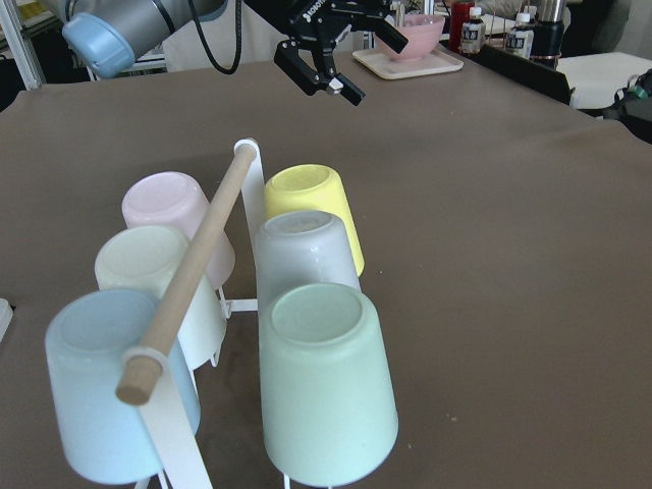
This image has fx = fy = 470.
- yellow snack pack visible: No
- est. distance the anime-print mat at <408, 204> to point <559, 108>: Not in this picture
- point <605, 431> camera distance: 33.4 centimetres
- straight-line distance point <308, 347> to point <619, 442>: 25.9 centimetres
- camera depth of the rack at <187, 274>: 23.7 centimetres
